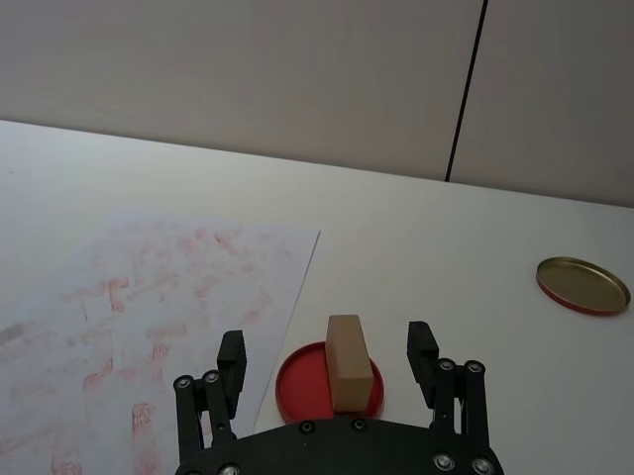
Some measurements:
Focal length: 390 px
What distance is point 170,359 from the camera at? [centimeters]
Around 25.1 cm.
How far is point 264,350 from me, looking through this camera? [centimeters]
That's 26.1 cm.
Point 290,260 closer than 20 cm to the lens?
no
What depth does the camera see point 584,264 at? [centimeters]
Point 584,264 sits about 34.4 cm away.
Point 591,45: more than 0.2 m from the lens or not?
yes
